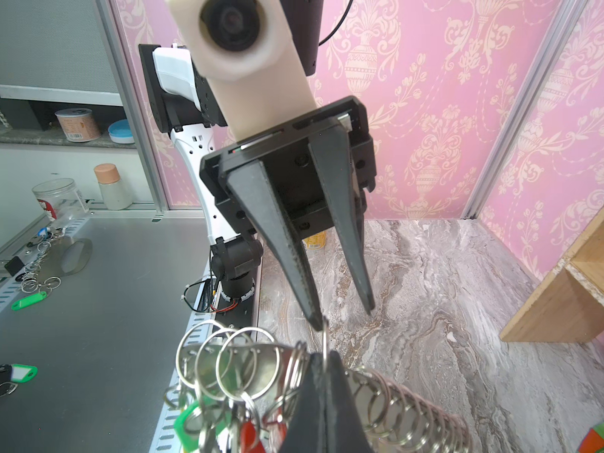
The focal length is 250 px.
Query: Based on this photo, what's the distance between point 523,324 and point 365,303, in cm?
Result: 55.4 centimetres
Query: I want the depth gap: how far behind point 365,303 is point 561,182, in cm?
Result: 48.0 centimetres
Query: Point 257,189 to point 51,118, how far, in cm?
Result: 97.1 centimetres
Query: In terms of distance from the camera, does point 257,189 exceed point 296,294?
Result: Yep
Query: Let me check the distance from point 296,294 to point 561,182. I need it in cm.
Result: 82.3 centimetres
